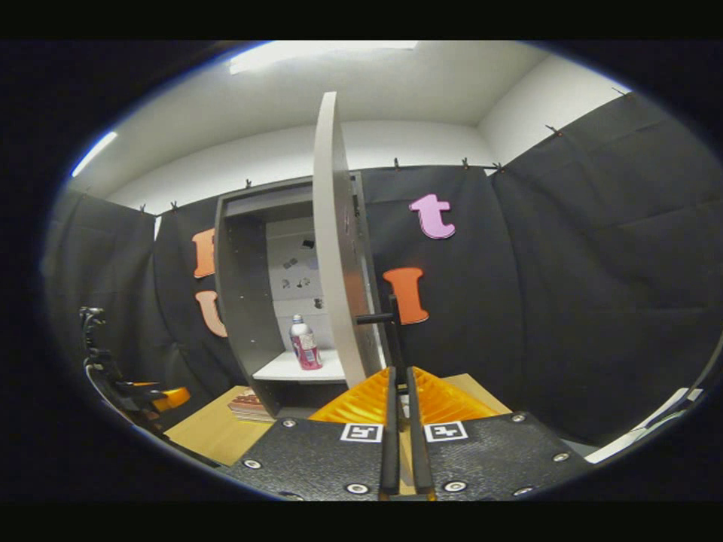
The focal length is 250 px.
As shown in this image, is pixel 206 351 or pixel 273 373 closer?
pixel 273 373

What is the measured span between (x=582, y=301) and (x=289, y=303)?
1301 mm

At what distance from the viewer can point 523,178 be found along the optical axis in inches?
40.94

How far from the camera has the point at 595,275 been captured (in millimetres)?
696

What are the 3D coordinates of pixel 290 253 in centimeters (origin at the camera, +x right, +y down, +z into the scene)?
(-30.3, -9.0, 102.7)

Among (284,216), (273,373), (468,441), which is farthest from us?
(284,216)

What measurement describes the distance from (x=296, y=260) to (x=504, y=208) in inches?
45.16

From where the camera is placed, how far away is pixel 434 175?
1258mm

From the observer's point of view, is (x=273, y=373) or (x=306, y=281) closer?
(x=273, y=373)

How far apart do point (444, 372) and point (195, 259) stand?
5.226 feet

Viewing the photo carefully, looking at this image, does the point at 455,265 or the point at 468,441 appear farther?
the point at 455,265

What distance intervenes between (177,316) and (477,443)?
1618mm

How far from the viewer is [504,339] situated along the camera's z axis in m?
1.099

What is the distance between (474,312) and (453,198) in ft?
2.287

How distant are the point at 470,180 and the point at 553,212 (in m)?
0.526

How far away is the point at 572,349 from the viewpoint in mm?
796

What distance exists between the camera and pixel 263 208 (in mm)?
706

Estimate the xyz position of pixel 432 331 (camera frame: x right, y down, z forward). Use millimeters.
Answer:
(343, 329, 1129)

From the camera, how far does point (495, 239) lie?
117.6 centimetres

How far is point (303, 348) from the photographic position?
683 mm

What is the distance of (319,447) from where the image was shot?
55mm

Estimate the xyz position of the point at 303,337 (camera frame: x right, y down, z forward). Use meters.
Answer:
(-0.173, 0.215, 0.685)

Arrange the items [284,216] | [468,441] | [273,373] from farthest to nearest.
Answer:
[284,216] > [273,373] > [468,441]
